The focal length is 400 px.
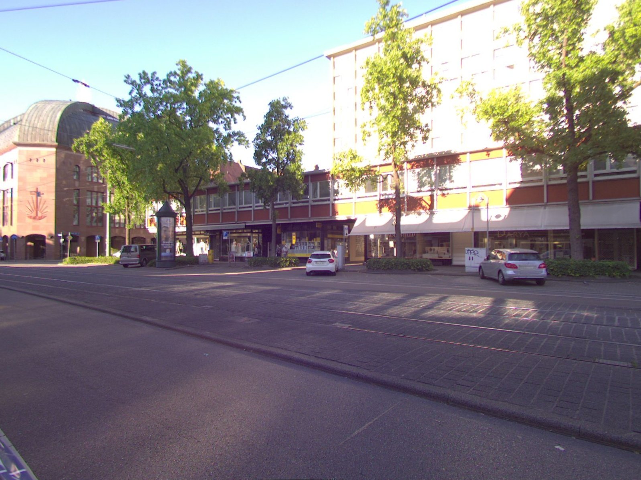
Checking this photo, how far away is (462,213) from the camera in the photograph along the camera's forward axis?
27.8 m

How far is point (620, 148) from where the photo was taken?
57.0ft

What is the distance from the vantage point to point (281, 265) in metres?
30.2

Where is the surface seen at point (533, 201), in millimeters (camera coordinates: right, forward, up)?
(13159, 25313, 2333)

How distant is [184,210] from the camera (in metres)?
45.2

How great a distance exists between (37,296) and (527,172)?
103ft

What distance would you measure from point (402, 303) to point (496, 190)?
1971 centimetres

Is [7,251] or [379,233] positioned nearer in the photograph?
[379,233]

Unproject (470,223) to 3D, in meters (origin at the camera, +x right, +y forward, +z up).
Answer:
(9.89, 26.95, 1.10)

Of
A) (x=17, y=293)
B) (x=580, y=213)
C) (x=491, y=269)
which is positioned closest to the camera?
(x=17, y=293)

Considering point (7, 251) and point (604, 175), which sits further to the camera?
point (7, 251)

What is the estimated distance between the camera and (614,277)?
1875 centimetres

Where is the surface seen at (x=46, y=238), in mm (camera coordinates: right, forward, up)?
(-38858, 55009, 221)

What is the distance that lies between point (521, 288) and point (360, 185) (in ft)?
40.9

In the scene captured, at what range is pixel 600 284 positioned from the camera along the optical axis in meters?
17.9

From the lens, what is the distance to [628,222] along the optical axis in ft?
72.0

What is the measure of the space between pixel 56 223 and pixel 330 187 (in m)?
44.6

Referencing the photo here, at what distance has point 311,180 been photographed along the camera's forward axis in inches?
1381

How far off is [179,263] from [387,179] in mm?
18975

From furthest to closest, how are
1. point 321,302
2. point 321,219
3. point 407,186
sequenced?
point 321,219 > point 407,186 > point 321,302

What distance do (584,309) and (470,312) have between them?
9.16 ft

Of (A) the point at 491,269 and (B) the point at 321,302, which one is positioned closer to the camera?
(B) the point at 321,302

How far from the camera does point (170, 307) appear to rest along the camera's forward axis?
9.24m
